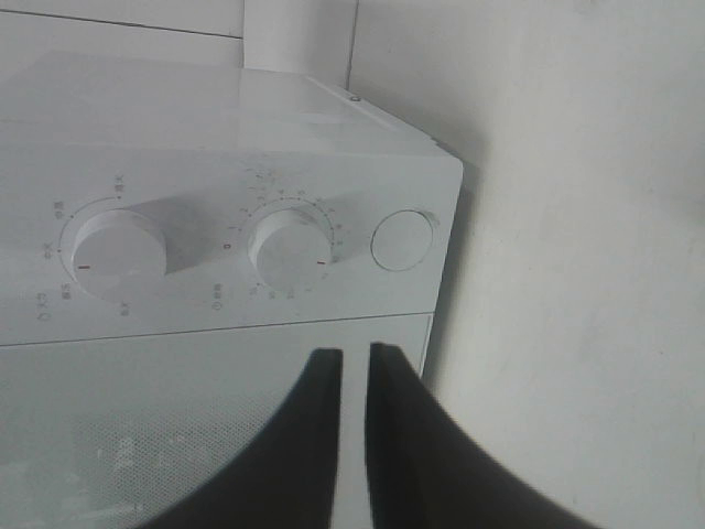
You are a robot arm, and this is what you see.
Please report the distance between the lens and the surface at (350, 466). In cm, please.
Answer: 34.3 centimetres
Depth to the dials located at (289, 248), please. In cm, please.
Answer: 25.2 centimetres
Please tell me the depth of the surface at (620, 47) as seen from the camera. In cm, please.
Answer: 21.0 centimetres
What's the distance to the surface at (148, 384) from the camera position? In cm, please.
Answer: 27.6 centimetres
